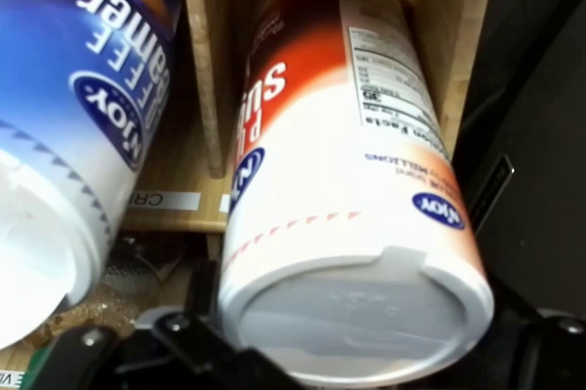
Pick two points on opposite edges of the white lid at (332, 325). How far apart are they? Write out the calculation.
Physical span ~ 6.6 cm
Endpoints: (240, 342), (492, 297)
Span in the image = sqrt((492 - 240)**2 + (342 - 297)**2) = 256 px
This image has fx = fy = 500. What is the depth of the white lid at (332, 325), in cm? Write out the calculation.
Distance from the camera = focal length * physical span / span in the image = 500 * 6.6 / 256 = 12.9 cm
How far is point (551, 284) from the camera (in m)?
0.21
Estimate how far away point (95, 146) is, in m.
0.14
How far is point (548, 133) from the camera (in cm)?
22.1
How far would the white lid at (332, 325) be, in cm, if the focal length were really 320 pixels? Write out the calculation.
Distance from the camera = focal length * physical span / span in the image = 320 * 6.6 / 256 = 8.2 cm
